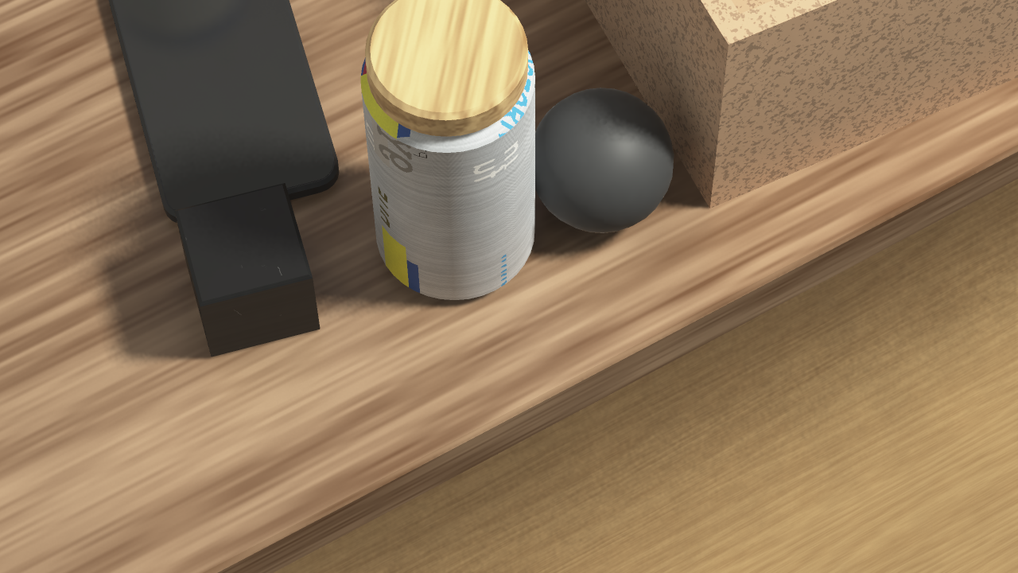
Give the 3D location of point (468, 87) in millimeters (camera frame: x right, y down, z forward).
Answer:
(-14, -72, 980)

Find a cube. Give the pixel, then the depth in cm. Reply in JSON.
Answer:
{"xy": [248, 269], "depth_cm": 105.1}

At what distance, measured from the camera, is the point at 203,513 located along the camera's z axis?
1.051 m

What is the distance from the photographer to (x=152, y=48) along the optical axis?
1.145 metres

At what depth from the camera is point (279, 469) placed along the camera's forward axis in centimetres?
106.0

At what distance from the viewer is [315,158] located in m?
1.118

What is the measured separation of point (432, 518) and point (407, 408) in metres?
0.986

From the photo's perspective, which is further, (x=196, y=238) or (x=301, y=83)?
(x=301, y=83)

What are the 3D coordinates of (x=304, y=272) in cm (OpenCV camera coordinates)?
(-7.9, -0.5, 105.0)

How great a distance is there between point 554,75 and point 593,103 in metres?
0.077

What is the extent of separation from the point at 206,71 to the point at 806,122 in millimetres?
252

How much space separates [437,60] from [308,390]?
0.162 m

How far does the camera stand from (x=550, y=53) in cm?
115.2

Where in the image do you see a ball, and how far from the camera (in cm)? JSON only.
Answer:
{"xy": [602, 160], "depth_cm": 106.3}

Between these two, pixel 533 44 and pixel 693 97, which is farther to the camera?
pixel 533 44

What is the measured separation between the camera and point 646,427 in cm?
208.5

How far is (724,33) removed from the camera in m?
1.012

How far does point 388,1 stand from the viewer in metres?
1.166
